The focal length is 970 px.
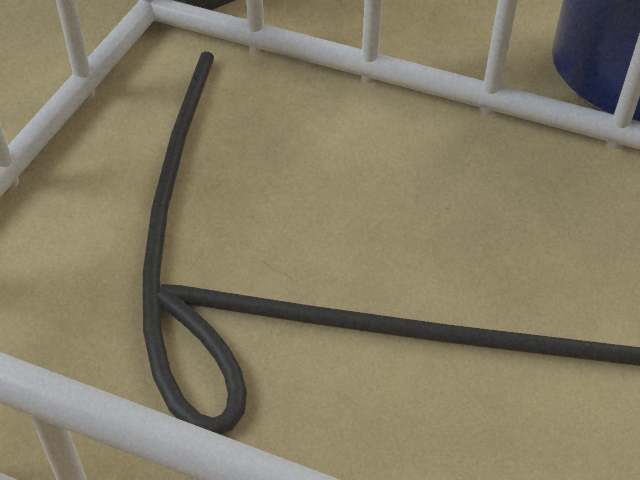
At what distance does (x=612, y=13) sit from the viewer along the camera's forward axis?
1.073 feet

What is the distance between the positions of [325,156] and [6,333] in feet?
0.40

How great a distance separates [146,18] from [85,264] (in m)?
0.12

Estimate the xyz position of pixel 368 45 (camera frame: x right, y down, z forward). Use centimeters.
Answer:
(1.8, -7.1, 35.6)

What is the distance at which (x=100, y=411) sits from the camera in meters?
0.19

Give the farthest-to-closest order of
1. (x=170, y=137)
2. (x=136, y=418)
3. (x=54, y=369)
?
(x=170, y=137) → (x=54, y=369) → (x=136, y=418)

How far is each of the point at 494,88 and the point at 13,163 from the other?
0.17 m

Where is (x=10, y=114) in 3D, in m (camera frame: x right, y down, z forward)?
(-0.113, -0.046, 0.356)

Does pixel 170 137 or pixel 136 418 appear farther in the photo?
pixel 170 137

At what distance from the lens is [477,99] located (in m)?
0.35

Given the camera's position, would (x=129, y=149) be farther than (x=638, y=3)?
Yes

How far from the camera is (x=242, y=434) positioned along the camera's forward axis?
0.27 meters

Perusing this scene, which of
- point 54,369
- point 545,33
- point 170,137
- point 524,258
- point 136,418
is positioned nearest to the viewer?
point 136,418

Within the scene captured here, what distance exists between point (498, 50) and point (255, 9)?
93 mm

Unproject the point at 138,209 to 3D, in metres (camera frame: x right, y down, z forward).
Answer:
(-0.061, -0.010, 0.325)

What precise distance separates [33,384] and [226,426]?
84 millimetres

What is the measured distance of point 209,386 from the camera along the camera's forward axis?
279mm

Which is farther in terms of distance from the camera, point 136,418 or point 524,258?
point 524,258

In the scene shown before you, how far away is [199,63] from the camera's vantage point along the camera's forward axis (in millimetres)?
368

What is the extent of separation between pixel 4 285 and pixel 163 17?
135mm

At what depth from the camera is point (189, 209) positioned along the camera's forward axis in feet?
1.07

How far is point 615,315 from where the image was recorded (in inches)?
11.72

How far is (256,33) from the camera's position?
0.37 meters
